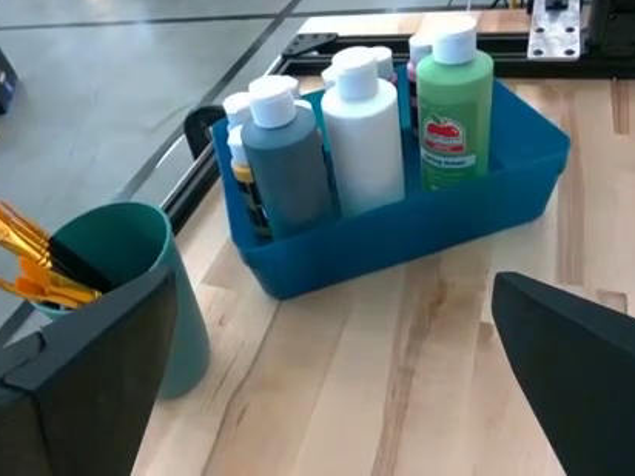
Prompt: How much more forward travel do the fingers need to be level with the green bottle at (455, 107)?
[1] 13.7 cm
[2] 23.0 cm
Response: [2] 23.0 cm

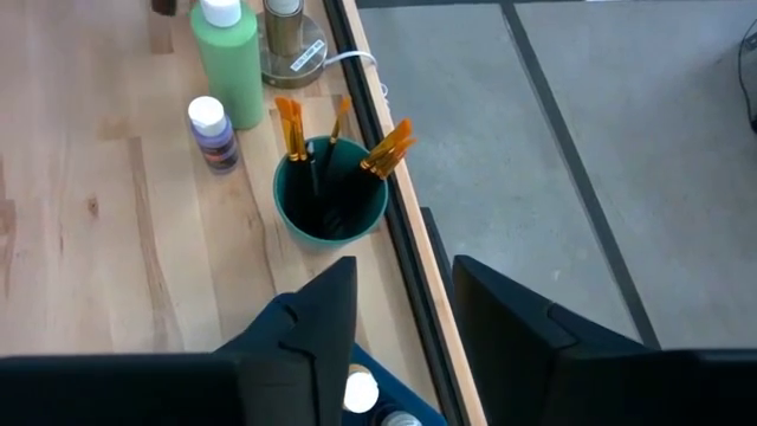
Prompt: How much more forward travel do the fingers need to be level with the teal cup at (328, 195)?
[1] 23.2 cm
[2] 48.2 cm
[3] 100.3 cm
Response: [1] 23.2 cm

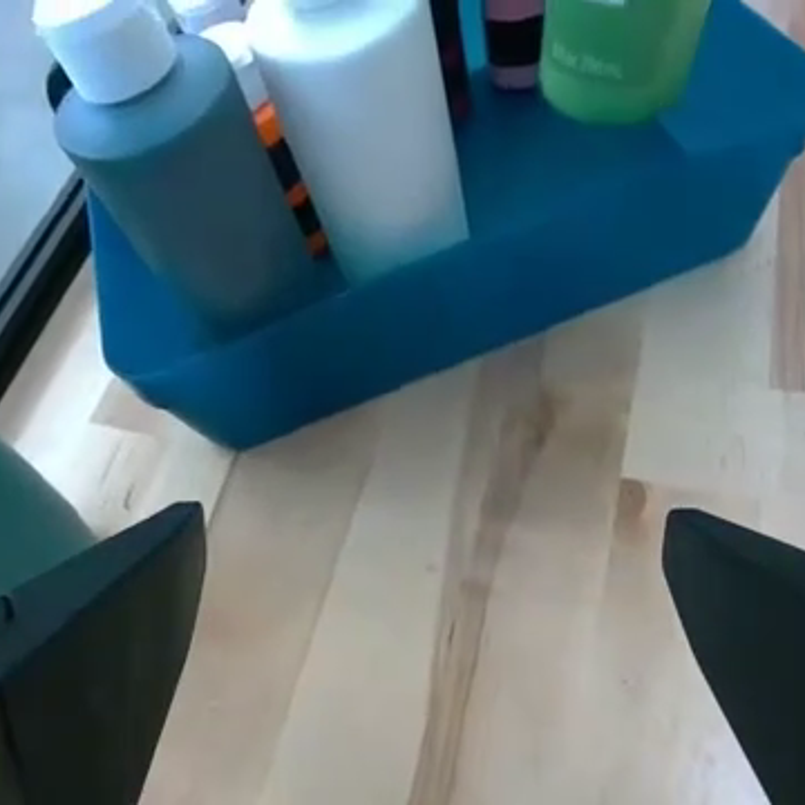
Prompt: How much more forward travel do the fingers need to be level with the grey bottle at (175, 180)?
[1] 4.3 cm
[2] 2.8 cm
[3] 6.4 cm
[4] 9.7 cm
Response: [4] 9.7 cm

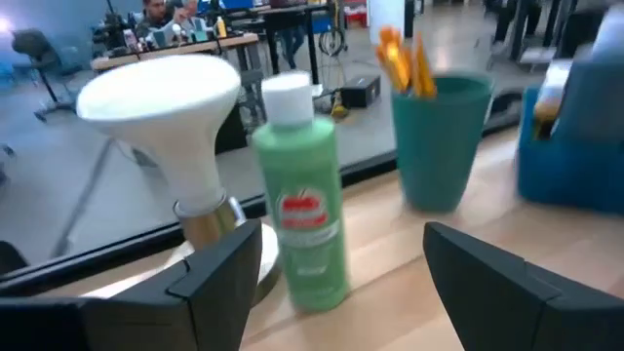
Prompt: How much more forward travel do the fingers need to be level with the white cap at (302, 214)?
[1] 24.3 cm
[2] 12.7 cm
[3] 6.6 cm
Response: [3] 6.6 cm

